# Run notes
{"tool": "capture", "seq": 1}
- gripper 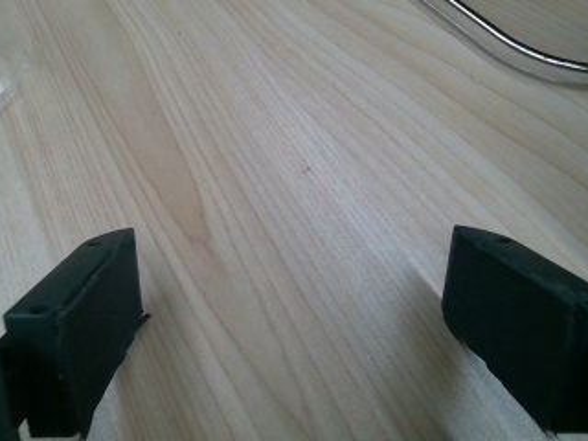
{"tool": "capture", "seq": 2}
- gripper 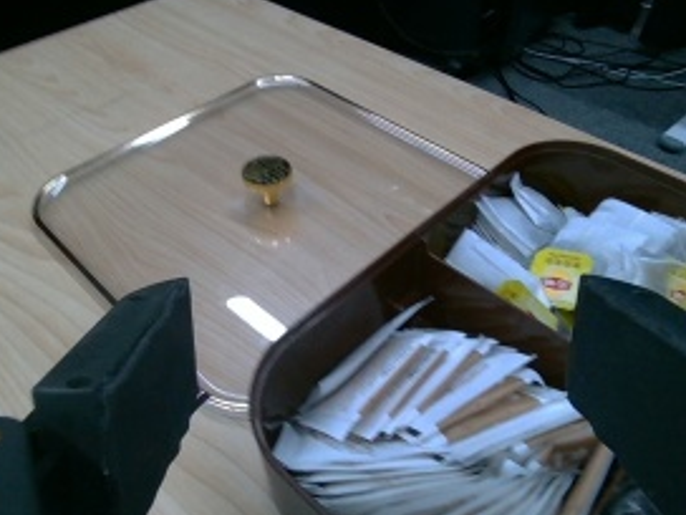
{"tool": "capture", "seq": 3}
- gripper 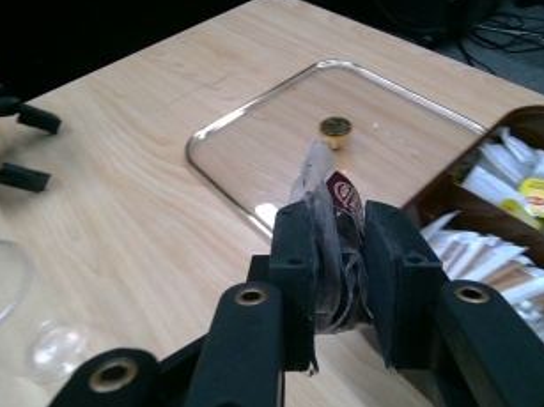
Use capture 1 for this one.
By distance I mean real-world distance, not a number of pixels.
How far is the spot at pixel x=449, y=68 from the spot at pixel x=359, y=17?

about 4.2 cm

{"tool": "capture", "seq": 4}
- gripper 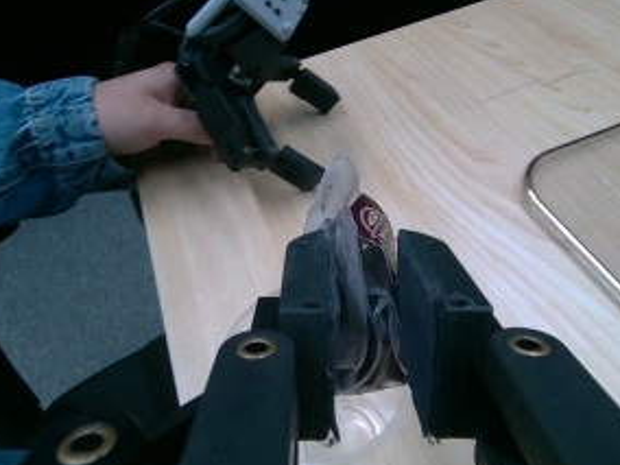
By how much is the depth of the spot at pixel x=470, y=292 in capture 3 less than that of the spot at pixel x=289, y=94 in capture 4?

37.4 cm

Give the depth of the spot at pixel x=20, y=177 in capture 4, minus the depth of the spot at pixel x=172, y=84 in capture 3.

-19.4 cm

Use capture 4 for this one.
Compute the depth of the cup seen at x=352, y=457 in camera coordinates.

about 23.0 cm

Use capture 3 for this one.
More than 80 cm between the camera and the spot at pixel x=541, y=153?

no

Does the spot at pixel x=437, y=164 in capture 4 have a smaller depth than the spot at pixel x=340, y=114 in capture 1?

no

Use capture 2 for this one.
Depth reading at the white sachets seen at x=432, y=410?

about 22.7 cm

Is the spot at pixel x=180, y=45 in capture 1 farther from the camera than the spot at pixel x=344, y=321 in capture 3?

yes

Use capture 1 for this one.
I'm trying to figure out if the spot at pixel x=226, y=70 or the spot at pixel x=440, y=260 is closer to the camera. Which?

the spot at pixel x=440, y=260

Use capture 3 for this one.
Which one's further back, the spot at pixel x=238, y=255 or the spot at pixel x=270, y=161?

the spot at pixel x=270, y=161

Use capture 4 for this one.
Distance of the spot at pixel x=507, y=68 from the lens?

about 42.0 cm

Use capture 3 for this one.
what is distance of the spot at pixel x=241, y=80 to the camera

about 50.2 cm

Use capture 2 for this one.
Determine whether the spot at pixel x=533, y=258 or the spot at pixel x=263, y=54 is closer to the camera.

the spot at pixel x=533, y=258

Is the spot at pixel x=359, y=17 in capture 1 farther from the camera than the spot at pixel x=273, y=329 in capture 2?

no

